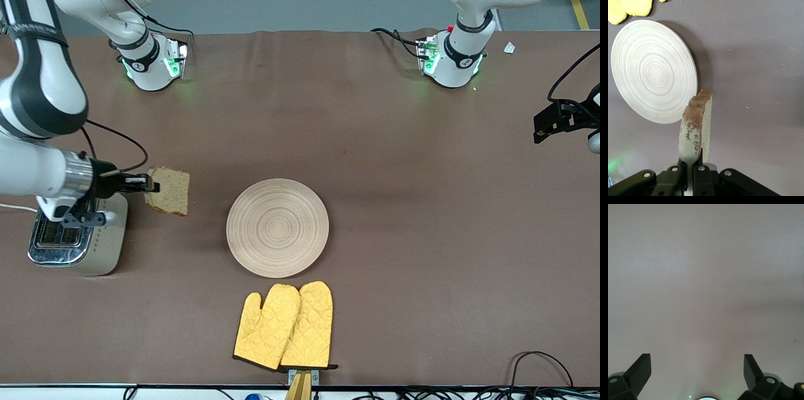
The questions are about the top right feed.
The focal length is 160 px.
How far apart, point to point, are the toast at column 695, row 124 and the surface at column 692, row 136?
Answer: 10 mm
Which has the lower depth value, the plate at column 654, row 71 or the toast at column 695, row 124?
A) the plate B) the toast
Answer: B) the toast
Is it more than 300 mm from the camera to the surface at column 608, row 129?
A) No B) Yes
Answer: B) Yes
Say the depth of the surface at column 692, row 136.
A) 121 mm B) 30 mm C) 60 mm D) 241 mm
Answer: A) 121 mm
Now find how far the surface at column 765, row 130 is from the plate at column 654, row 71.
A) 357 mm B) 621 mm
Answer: A) 357 mm
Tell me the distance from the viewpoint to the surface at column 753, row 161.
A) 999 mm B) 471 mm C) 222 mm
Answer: B) 471 mm
